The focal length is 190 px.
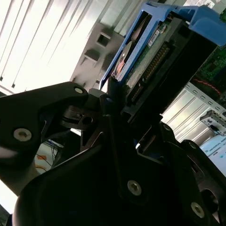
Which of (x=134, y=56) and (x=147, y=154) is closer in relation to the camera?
(x=147, y=154)

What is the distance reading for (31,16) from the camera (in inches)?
18.64

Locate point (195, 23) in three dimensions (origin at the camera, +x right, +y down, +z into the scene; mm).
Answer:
(43, -47, 96)

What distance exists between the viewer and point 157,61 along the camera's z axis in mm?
115

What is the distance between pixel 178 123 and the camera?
619 mm

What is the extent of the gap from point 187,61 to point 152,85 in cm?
2.5

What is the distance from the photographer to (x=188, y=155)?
4.63 inches

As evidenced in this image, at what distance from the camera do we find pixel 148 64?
120 millimetres

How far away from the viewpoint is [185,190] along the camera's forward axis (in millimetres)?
77

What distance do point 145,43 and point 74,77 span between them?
42.7 cm

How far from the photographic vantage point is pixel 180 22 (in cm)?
10.3

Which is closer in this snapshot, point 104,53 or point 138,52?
point 138,52

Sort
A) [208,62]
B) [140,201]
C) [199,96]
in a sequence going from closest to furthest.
[140,201] → [199,96] → [208,62]

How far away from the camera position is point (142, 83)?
0.123 meters

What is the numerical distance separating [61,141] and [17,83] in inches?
38.96

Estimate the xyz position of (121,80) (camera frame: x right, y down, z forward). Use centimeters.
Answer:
(0.7, -2.8, 15.9)

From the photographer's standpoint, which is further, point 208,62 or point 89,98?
point 208,62

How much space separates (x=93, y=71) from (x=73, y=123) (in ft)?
1.449

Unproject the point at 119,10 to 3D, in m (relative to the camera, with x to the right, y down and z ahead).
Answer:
(0.016, -0.252, 0.456)

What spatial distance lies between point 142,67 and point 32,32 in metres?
0.473

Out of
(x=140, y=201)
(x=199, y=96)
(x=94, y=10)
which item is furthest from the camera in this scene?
(x=94, y=10)

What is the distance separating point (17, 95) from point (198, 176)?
0.356 feet

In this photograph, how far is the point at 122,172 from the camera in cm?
7.1
